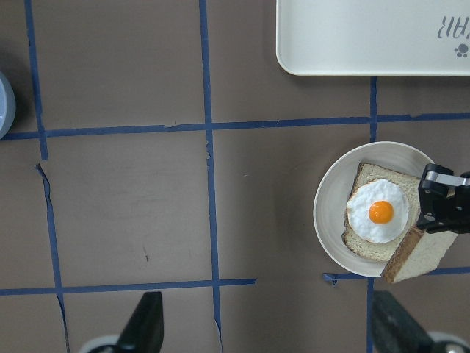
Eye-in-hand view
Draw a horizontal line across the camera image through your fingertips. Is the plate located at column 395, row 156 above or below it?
The plate located at column 395, row 156 appears above the fingertips in the camera image.
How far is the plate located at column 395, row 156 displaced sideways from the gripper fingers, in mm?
217 mm to the right, more or less.
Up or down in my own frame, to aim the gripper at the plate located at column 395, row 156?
It's up in the gripper's frame.
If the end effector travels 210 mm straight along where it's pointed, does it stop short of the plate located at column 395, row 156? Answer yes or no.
Yes.
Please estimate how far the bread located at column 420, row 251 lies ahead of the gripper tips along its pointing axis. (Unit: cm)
23.3 cm more.
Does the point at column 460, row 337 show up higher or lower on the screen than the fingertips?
The point at column 460, row 337 is lower in the image.
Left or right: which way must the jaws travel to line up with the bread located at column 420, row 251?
My answer: right.
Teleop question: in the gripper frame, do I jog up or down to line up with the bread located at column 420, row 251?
It's down in the gripper's frame.
